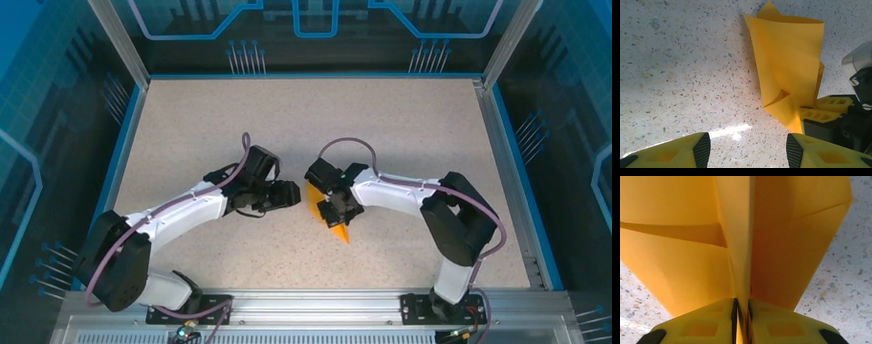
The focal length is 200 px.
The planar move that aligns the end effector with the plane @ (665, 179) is 0.030 m to the left and 0.056 m up.
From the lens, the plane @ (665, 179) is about 0.080 m away.
